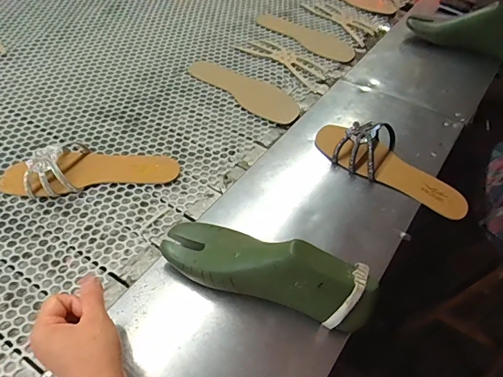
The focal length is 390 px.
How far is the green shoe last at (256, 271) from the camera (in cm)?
43.7
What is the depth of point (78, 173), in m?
0.562
